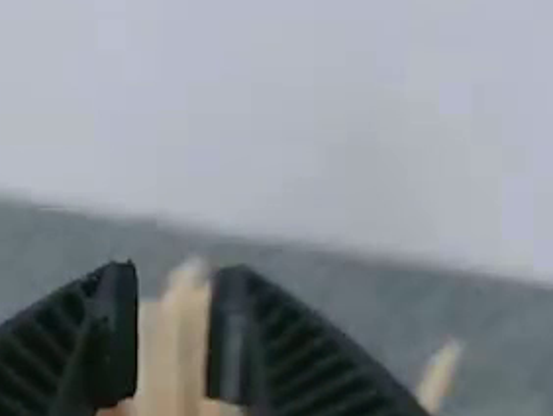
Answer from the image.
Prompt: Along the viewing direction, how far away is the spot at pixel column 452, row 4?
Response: 46.8cm

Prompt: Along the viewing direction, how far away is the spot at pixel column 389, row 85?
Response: 50.0cm

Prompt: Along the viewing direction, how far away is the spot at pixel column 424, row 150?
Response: 53.0cm

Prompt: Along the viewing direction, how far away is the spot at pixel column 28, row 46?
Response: 47.7cm

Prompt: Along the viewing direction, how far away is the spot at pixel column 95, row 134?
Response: 51.6cm

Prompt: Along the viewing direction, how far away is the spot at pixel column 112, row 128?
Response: 51.3cm

